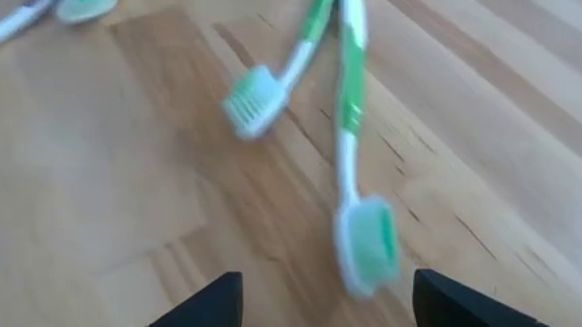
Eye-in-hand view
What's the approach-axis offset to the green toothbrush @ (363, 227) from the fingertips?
Approximately 22 millimetres.
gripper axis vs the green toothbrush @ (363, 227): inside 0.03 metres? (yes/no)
yes
